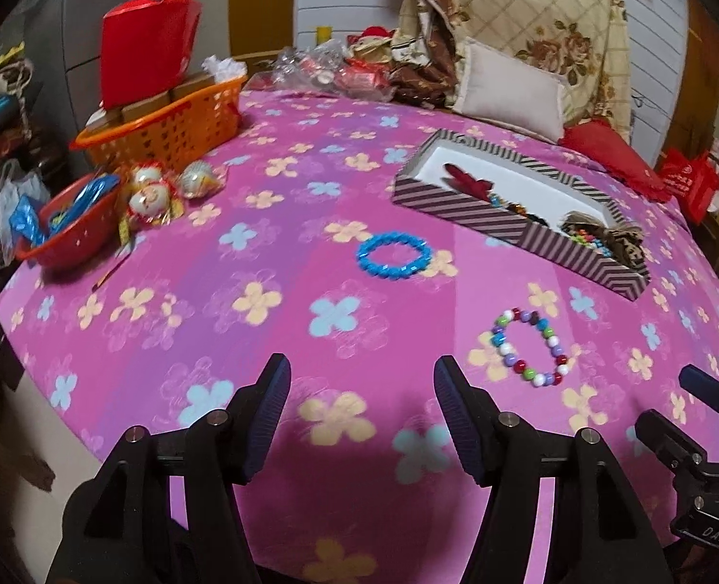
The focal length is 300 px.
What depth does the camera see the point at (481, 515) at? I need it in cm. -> 12.4 cm.
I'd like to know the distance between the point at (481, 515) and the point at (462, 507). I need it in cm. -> Somewhere around 1.5 cm.
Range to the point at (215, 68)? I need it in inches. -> I'd say 15.0 in.
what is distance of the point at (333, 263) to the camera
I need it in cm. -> That's 25.4 cm.
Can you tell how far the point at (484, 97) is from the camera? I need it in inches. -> I'd estimate 30.1 in.
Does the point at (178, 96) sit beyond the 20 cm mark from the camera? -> yep
